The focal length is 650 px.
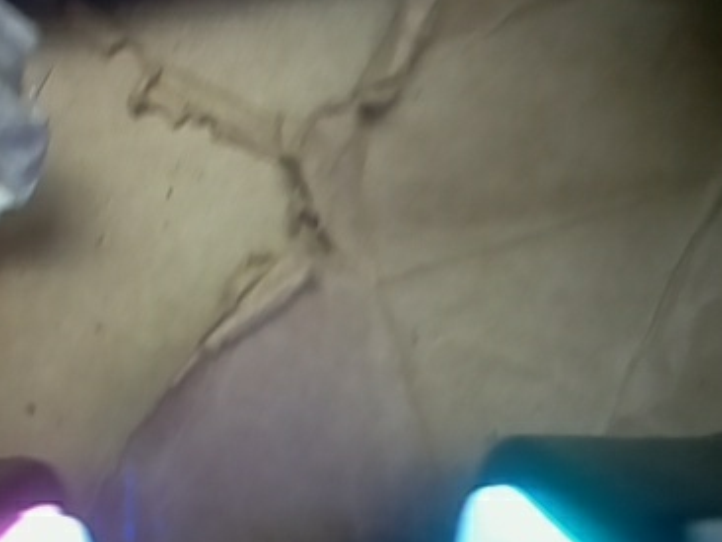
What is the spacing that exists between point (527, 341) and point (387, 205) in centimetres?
2.7

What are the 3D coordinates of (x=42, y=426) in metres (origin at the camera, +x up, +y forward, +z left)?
(-0.021, 0.080, 0.041)

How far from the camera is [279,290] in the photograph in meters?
0.085

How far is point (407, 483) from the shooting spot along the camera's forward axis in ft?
0.291

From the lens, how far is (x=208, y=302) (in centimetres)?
8.5

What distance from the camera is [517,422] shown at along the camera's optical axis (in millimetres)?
92

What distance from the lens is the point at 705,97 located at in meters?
0.094

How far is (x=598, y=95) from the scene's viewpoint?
9.1 cm

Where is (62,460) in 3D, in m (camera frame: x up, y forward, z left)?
(-0.025, 0.080, 0.039)

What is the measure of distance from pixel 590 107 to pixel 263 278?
4.9cm

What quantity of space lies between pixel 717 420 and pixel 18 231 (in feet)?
0.321

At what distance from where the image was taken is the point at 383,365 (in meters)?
0.089

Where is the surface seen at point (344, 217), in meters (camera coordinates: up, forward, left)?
(0.007, 0.085, 0.002)

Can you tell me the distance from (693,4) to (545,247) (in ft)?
0.125

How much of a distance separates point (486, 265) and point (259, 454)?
0.039 meters

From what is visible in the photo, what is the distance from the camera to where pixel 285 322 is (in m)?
0.086

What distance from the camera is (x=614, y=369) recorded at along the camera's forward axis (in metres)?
0.095
